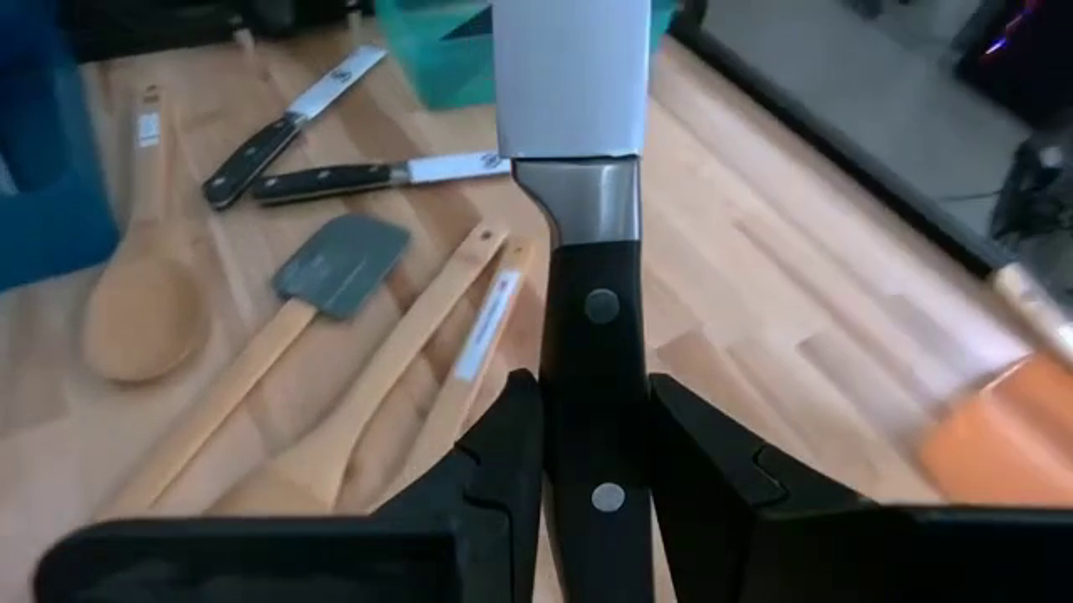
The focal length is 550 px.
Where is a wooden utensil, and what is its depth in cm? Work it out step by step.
Location: (329, 277)
Endpoints: (136, 471), (385, 222)
Span in pixels = √((385 − 136)² + (471 − 222)²) = 352 px
True span ≈ 20.7 cm
Distance = focal length × true span / span in pixels = 550 × 20.7 / 352 = 32.3 cm
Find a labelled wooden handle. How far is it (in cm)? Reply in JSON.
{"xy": [176, 449], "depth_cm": 28.5}
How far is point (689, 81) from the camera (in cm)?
56.3
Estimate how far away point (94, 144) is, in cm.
39.6
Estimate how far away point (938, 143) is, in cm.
205.3
